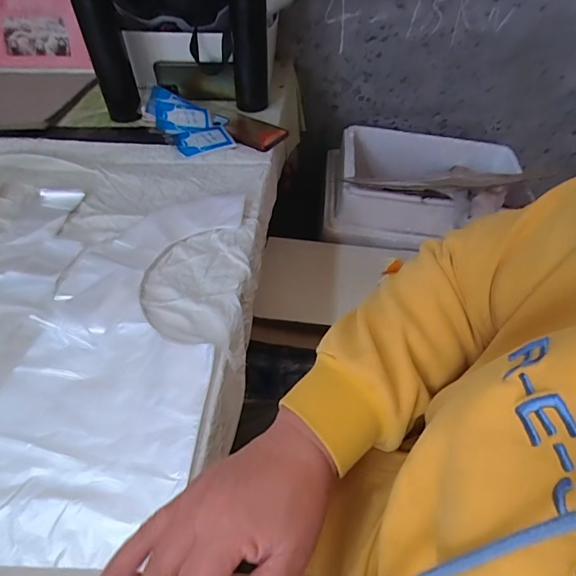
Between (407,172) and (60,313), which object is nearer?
(60,313)

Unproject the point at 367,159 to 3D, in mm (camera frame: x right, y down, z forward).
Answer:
(198, -319, 1023)

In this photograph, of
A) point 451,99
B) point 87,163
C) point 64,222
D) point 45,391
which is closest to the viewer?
point 45,391

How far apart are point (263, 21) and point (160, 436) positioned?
0.667 m

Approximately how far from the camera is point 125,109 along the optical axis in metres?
0.741

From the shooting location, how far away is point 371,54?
87.7cm

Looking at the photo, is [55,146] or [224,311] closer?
[224,311]

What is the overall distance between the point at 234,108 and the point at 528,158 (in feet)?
2.494

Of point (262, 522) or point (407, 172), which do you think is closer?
point (262, 522)

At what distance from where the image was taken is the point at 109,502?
1.140 ft

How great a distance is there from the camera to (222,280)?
499mm

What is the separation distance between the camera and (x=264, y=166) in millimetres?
659

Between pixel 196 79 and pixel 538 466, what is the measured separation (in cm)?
80.4

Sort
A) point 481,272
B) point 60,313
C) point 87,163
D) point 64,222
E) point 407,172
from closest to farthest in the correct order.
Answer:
point 481,272
point 60,313
point 64,222
point 87,163
point 407,172

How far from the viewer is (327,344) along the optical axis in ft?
1.113

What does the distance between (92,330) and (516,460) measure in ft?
1.321

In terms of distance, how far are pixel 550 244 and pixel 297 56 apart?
83.5 centimetres

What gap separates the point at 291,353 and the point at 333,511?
40.5 centimetres

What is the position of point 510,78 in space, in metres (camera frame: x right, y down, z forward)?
(0.500, -0.470, 0.910)

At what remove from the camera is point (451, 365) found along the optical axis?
0.323 meters

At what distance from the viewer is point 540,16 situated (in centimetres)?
76.3

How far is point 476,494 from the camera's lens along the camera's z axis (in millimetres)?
191

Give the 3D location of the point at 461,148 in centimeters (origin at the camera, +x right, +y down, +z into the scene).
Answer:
(42.3, -34.2, 99.9)
